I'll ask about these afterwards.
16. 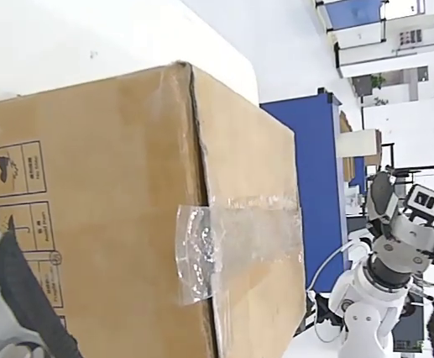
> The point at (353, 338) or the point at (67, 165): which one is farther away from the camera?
The point at (353, 338) lies farther out.
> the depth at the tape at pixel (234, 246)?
Somewhere near 271 mm.
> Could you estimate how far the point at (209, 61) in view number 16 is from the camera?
722 mm from the camera.
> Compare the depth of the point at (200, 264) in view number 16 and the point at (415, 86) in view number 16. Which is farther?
The more distant is the point at (415, 86) in view number 16.
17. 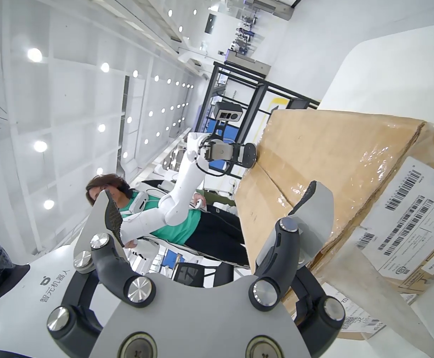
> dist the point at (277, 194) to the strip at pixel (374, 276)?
138 mm
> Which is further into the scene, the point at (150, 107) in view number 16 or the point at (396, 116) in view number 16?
The point at (396, 116) in view number 16 is the more distant one.
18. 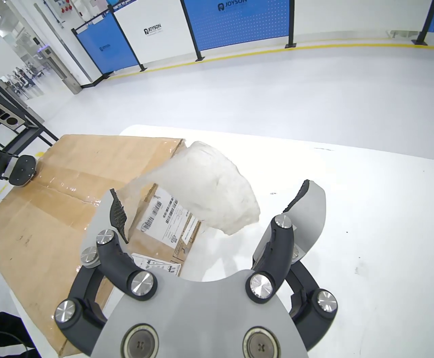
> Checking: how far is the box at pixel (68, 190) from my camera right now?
Roughly 231 mm from the viewpoint.
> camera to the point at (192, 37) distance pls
The point at (192, 37) sits about 2545 mm away.
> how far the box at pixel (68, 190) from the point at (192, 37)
Looks like 3226 mm.
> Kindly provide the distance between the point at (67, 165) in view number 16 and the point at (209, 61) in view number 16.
Roughly 504 mm in a straight line.
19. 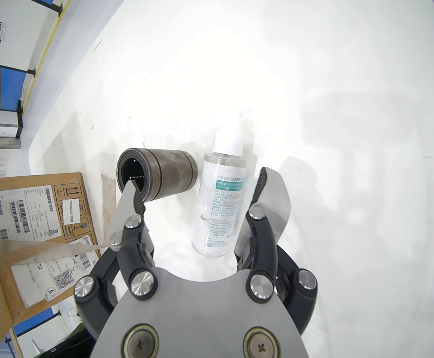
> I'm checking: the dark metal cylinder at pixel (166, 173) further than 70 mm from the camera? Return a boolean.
True
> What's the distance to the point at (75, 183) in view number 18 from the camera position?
Depth: 233 mm.
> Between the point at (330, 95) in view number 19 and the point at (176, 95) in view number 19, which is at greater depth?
The point at (176, 95) in view number 19 is more distant.
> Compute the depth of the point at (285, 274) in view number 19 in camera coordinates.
That's 72 mm.
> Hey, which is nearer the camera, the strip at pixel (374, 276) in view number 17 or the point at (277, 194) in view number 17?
The strip at pixel (374, 276) in view number 17.
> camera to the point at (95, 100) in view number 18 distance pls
3058 mm or so.
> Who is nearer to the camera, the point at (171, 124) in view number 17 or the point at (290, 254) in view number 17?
The point at (290, 254) in view number 17, I think.
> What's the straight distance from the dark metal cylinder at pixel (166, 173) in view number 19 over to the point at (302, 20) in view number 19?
Approximately 173 mm.
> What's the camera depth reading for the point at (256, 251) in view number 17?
It's 262 mm away.
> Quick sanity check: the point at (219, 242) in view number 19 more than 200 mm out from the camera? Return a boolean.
False
